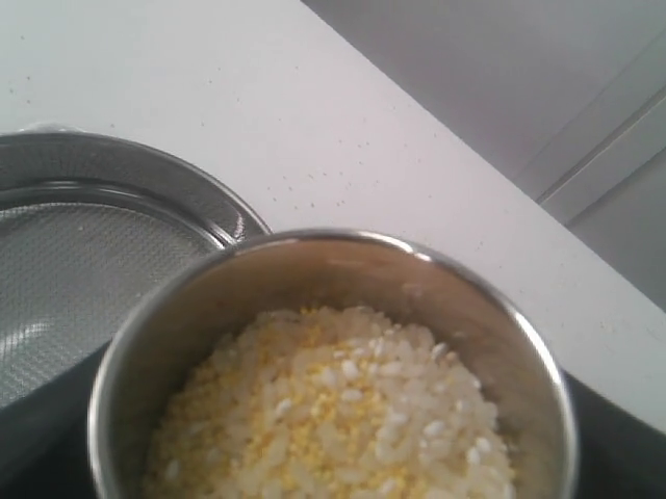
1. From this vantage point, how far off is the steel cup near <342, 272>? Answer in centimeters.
10.2 cm
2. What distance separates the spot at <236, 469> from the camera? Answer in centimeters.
6.6 cm
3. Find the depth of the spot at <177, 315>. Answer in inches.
3.4 in
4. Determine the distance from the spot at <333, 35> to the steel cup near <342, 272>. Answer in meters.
0.424 m
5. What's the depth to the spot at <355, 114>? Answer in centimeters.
42.9 cm
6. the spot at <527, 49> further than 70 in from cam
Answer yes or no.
no
